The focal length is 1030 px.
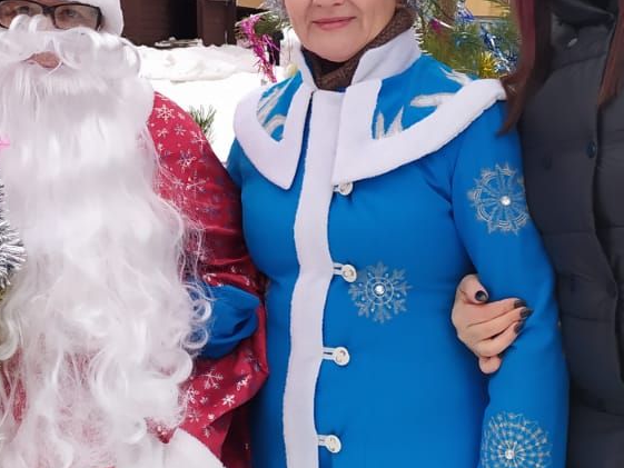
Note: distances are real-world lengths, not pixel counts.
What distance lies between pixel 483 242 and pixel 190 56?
15.2 metres

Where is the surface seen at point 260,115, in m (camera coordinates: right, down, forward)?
(-0.12, -0.28, 2.38)

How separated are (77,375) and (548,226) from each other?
0.99 meters

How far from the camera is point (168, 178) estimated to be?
2.29m

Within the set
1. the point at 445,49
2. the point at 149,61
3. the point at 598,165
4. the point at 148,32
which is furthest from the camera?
the point at 148,32

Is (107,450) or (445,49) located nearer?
(107,450)

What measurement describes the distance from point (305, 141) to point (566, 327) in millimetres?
657

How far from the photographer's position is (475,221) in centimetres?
210

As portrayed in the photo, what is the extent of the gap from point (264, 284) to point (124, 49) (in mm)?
621

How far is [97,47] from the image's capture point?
7.15ft

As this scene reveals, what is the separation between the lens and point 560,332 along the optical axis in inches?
83.0

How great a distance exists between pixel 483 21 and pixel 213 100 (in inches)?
361

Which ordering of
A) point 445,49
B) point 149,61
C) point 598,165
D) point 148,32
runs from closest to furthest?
1. point 598,165
2. point 445,49
3. point 149,61
4. point 148,32

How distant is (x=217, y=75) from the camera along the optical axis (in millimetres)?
15820

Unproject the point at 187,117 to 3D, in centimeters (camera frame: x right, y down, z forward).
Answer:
(-30, -28, 241)

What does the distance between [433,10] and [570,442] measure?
1.25 metres

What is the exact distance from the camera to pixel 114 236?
2122mm

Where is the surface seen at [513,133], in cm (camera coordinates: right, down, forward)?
(41, -21, 218)

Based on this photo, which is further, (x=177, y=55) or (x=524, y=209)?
(x=177, y=55)

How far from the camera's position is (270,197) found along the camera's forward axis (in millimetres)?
2256

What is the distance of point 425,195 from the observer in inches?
84.2

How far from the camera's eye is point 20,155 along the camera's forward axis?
2.10 meters

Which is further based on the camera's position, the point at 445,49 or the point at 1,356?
the point at 445,49
